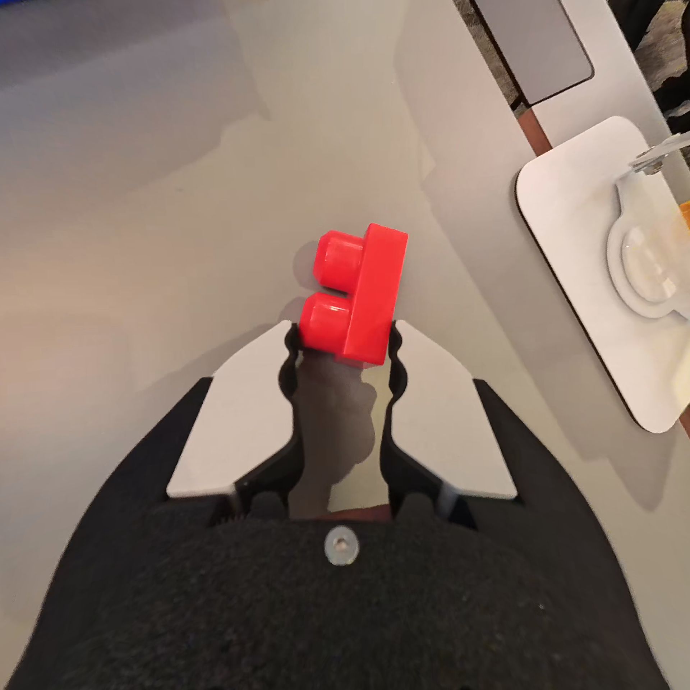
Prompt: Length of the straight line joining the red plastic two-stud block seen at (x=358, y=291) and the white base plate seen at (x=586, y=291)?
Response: 7.4 inches.

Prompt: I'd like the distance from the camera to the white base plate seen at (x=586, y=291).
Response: 8.3 inches.

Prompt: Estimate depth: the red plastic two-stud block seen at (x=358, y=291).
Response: 5.0 inches.

